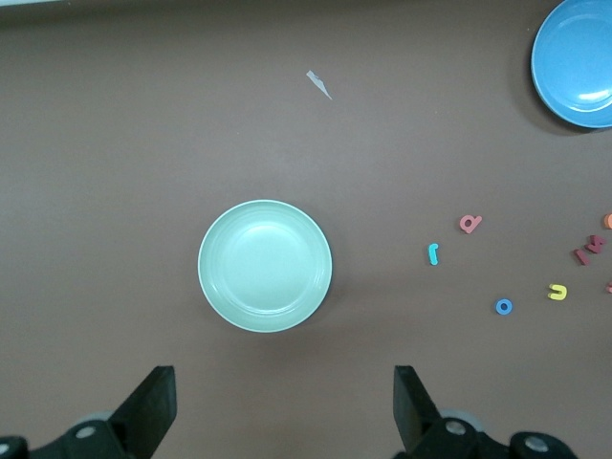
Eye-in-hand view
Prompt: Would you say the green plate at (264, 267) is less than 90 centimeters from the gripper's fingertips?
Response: Yes

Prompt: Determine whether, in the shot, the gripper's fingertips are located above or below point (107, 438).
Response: Above

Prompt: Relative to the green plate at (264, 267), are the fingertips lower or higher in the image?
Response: Lower

